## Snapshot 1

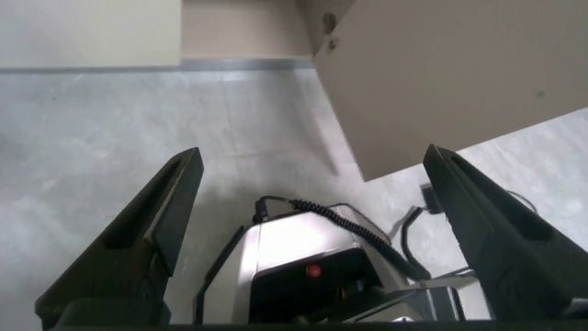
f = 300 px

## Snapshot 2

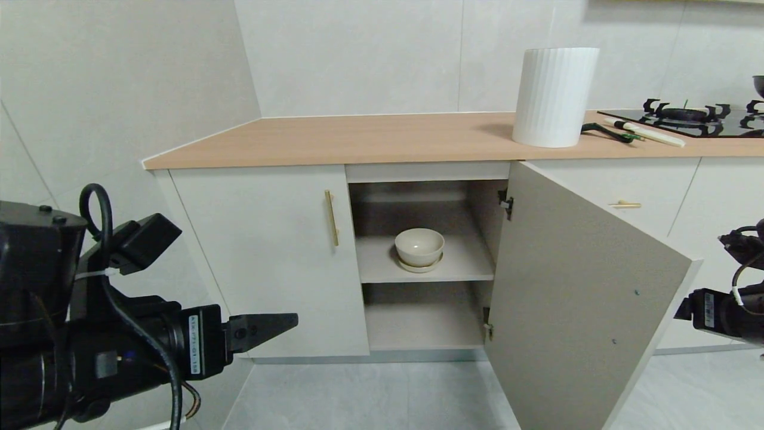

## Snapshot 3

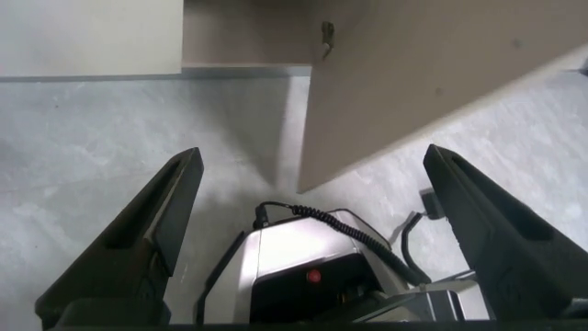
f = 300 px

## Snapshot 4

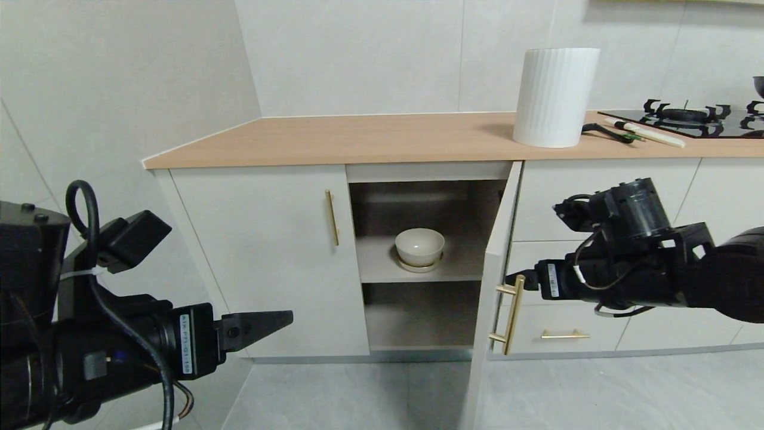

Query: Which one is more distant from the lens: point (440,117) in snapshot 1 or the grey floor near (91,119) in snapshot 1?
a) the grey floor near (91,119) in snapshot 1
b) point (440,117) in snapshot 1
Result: a) the grey floor near (91,119) in snapshot 1
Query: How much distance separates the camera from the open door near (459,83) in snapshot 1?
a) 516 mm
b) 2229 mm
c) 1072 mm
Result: a) 516 mm
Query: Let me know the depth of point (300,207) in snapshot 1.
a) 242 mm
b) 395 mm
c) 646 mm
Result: c) 646 mm
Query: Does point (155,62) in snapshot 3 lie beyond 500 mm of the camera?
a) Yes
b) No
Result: a) Yes
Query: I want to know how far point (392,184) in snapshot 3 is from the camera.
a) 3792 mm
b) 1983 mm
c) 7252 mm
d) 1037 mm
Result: d) 1037 mm
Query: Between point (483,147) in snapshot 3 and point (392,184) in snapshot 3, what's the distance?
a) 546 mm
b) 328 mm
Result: a) 546 mm
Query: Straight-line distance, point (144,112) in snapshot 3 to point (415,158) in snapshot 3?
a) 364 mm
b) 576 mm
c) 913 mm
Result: c) 913 mm
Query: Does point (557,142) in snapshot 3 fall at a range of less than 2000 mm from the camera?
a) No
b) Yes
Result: b) Yes
